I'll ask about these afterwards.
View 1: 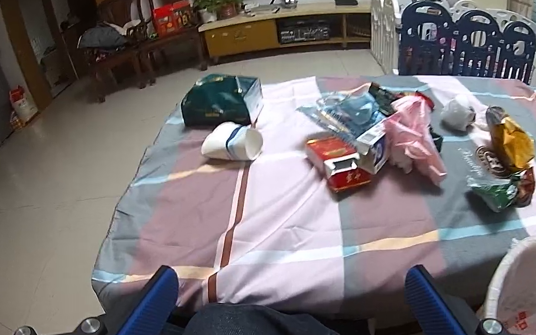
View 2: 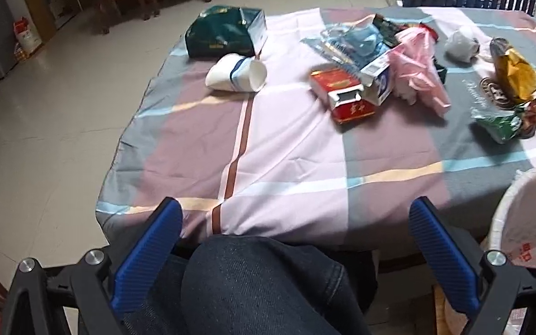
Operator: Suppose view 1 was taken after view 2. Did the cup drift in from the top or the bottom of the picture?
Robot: The top
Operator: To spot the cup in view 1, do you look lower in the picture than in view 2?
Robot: Yes
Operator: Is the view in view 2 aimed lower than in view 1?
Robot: Yes
